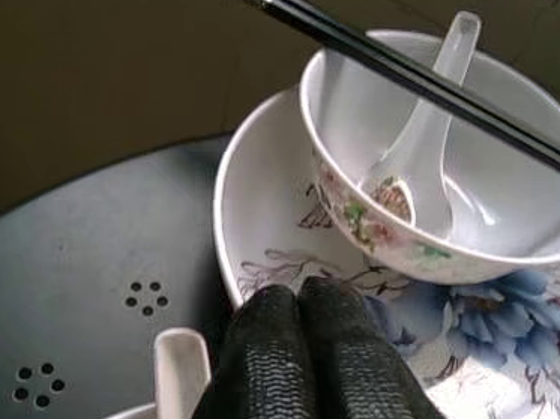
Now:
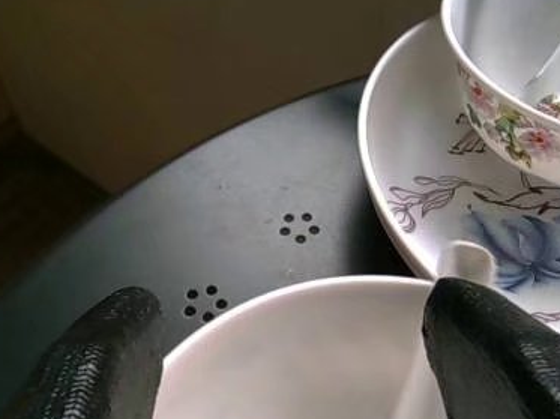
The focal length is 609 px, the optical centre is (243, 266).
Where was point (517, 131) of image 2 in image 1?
[364, 221]
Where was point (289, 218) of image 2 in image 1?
[136, 287]
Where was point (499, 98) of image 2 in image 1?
[349, 190]
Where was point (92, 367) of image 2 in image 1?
on the gripper
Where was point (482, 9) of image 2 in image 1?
[335, 90]
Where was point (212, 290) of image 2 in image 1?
[48, 369]
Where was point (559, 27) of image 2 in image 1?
[400, 115]
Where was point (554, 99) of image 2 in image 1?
[394, 182]
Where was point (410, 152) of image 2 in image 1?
[263, 224]
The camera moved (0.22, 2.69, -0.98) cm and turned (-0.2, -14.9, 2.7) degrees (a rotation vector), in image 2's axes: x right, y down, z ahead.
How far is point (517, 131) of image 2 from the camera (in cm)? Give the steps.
Same point in image 1: (364, 221)
Lens distortion: small
Without the rotation = (364, 221) rotated by (0.2, 14.9, -2.7) degrees = (539, 204)
Parallax in y = 204 - 131 = 73 px
Pixels from centre = 204 - 266 = -62 px
Depth = (focal length × move down - pixels from centre × move ahead) / parallax = (609 × 2.69 - (-62) × (-0.98)) / 73 = (1638.21 - 60.76) / 73 = 1577.45 / 73 = 21.6 cm
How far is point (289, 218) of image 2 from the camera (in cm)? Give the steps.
Same point in image 1: (136, 287)
Lens distortion: small
Without the rotation = (136, 287) rotated by (0.2, 14.9, -2.7) degrees = (297, 286)
Parallax in y = 286 - 218 = 68 px
Pixels from centre = 286 - 266 = 20 px
Depth = (focal length × move down - pixels from centre × move ahead) / parallax = (609 × 2.69 - 20 × (-0.98)) / 68 = (1638.21 - (-19.6)) / 68 = 1657.81 / 68 = 24.4 cm
